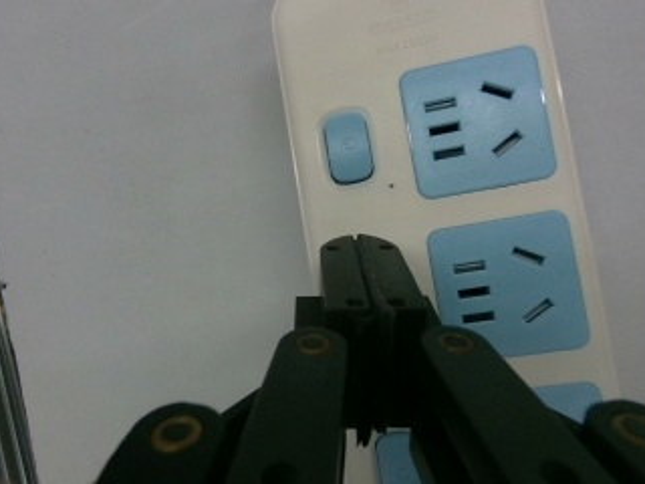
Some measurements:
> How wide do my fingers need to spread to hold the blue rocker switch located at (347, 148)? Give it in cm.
Around 1.1 centimeters
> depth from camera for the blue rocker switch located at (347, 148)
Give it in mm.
Around 115 millimeters
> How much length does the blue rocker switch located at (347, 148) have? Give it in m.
Around 0.019 meters
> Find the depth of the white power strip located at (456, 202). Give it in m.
Around 0.111 meters
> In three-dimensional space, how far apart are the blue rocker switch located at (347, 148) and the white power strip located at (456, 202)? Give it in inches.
Around 1.2 inches
